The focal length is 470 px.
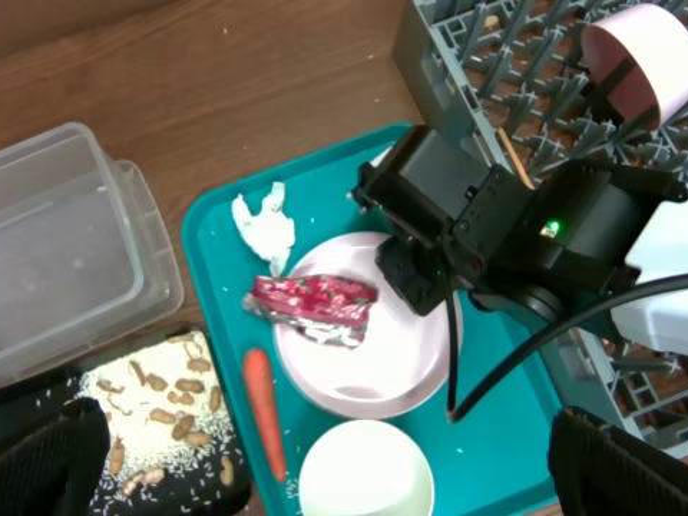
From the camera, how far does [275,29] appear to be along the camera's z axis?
22.04 inches

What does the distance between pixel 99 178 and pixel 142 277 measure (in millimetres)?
180

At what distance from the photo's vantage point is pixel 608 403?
14.99 inches

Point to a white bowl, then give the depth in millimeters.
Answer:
[364, 473], 422 millimeters

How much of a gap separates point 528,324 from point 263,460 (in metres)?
0.310

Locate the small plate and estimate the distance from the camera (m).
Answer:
(371, 366), 0.474 m

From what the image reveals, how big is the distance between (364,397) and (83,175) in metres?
0.383

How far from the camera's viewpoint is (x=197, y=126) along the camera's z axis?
53.6 centimetres

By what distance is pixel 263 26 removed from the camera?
0.561 m

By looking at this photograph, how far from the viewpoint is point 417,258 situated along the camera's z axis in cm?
37.6

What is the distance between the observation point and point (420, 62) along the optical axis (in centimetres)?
48.6

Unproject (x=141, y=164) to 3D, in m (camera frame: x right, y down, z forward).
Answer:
(-0.233, -0.108, 0.528)

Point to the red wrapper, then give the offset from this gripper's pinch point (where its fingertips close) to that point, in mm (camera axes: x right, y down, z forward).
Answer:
[310, 298], offset (-29, 6, 358)

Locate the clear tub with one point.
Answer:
(13, 242)

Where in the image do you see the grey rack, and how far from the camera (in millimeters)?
[472, 43], 516 millimeters

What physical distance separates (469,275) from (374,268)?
215 mm

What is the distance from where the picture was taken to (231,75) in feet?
1.800

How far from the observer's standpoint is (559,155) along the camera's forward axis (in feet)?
1.641

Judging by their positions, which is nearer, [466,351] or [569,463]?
[569,463]

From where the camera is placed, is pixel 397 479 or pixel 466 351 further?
pixel 466 351

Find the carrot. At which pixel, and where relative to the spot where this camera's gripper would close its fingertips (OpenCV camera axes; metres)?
[263,409], offset (-0.076, 0.114, 0.357)

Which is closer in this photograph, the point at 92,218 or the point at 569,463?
the point at 569,463

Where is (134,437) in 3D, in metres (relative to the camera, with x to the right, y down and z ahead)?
(-0.213, 0.182, 0.462)
